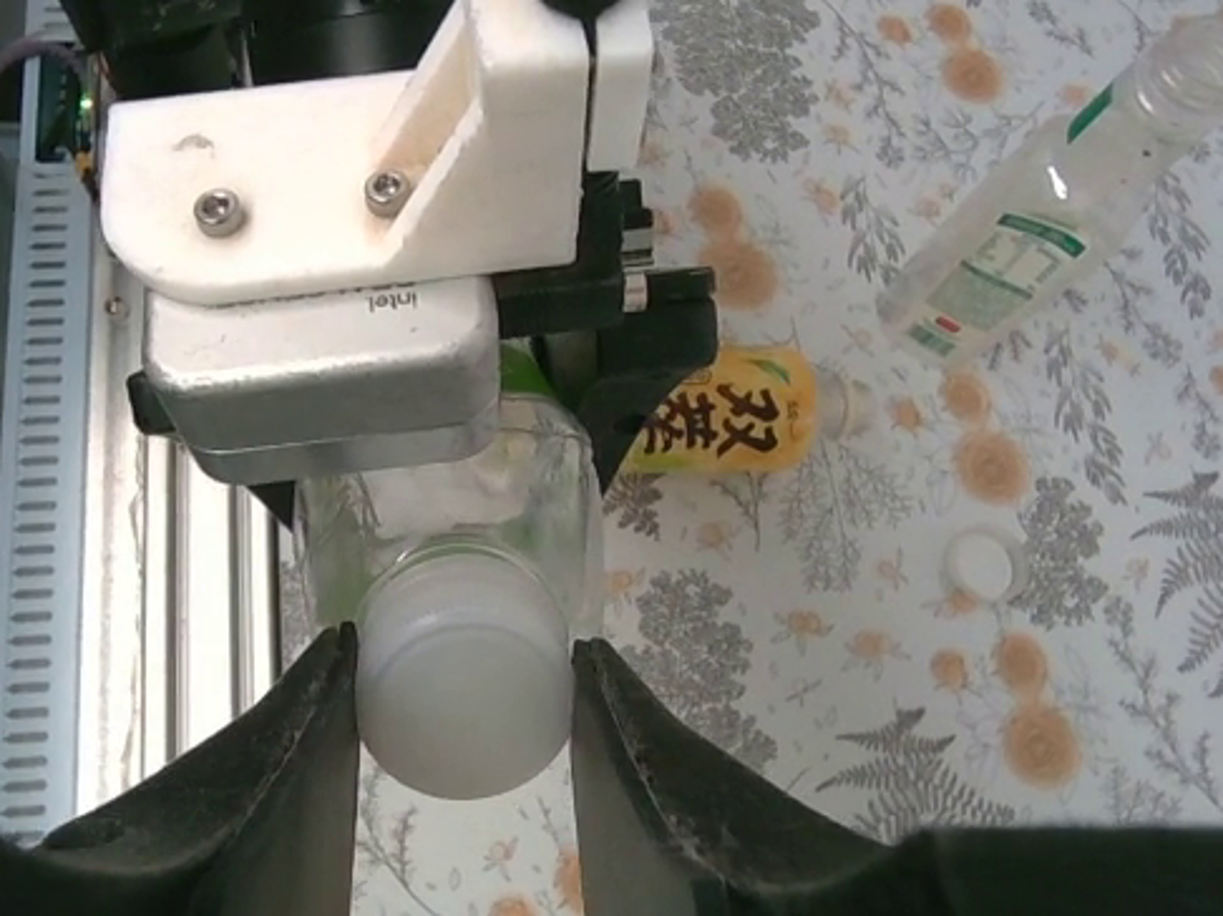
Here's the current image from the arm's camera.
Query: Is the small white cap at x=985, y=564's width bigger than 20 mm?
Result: yes
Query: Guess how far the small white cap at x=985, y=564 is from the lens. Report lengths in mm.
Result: ~513 mm
